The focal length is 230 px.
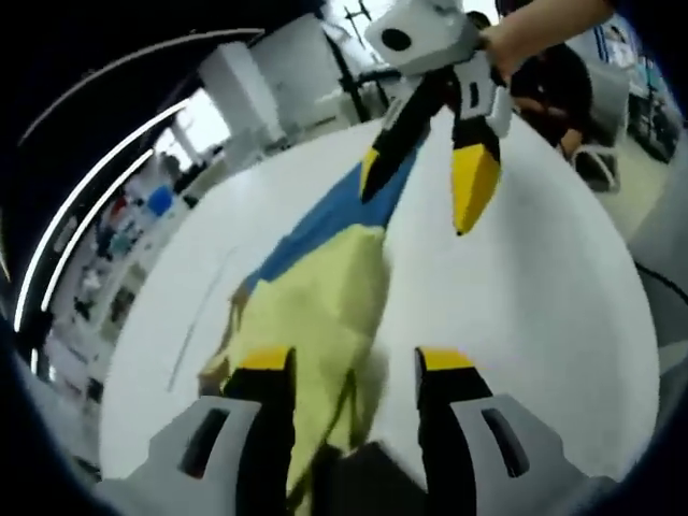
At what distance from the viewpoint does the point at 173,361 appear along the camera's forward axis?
0.817 ft

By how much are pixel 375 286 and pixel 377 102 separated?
191.0 cm

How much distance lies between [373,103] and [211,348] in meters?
1.99

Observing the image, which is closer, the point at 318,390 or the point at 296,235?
the point at 318,390

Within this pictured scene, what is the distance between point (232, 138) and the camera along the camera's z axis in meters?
1.95

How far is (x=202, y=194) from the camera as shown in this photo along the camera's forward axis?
2.06m

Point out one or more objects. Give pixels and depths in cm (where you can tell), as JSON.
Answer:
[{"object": "blue template", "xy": [333, 210], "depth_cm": 31.7}, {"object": "person", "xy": [548, 86]}, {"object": "white table", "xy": [538, 290], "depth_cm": 13.5}, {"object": "yellow-green garment", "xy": [323, 312], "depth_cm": 17.7}]

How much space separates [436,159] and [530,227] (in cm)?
18.5

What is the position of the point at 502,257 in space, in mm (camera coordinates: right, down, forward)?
(130, 4, 169)

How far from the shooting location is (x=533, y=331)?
11.9 cm

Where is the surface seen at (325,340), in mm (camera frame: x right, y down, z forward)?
(-20, 63, 155)

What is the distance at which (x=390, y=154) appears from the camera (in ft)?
0.61

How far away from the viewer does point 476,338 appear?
0.14m

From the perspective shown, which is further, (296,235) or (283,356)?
(296,235)

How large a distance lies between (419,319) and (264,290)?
0.14 metres

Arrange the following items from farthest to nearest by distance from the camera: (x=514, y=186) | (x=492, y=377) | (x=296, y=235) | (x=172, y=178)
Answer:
(x=172, y=178) > (x=296, y=235) > (x=514, y=186) > (x=492, y=377)

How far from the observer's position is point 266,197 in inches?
18.68

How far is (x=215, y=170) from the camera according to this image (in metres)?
2.08
